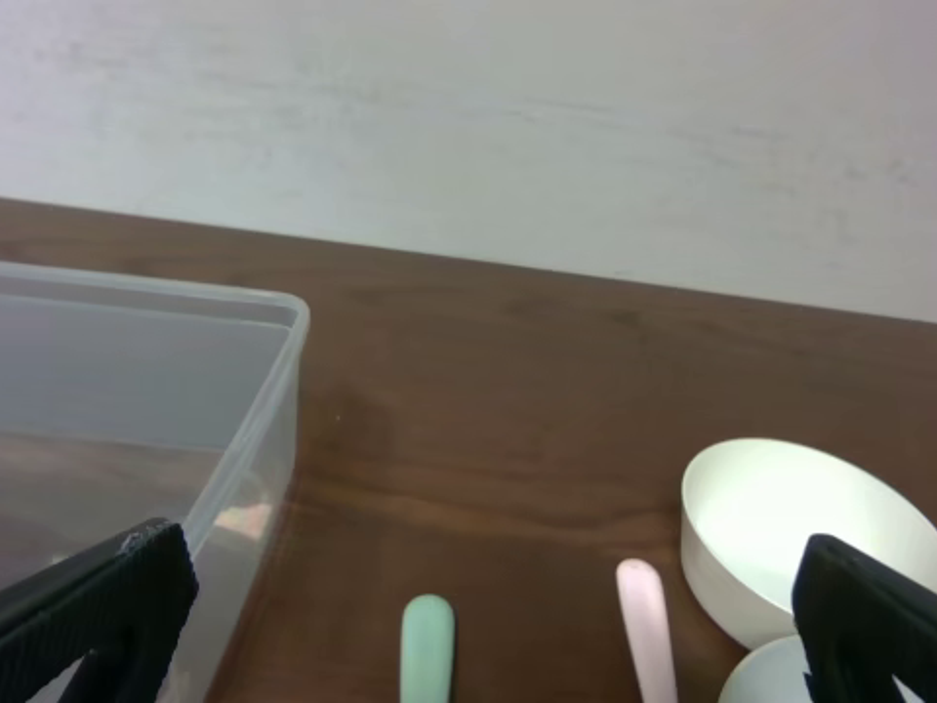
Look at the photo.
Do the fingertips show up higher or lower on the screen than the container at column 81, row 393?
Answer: The fingertips are lower in the photo.
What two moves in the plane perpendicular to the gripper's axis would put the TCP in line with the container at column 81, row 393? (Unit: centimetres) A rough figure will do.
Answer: The sideways and vertical offset from the gripper's axis to the container at column 81, row 393 is 21 centimetres left and 9 centimetres down.
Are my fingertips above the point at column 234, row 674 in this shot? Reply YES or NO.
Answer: YES.
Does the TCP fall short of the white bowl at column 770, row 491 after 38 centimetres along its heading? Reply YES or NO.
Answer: NO.
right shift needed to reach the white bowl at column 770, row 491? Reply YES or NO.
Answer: YES.
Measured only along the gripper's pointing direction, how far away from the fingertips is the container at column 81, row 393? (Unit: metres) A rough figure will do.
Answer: The forward offset of the container at column 81, row 393 from the gripper's fingertips along the gripper's pointing direction is 0.22 metres.
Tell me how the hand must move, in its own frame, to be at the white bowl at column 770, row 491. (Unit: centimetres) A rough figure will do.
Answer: Using the gripper's own axes, the move from the fingertips to the white bowl at column 770, row 491 is 15 centimetres right, 14 centimetres down and 21 centimetres forward.
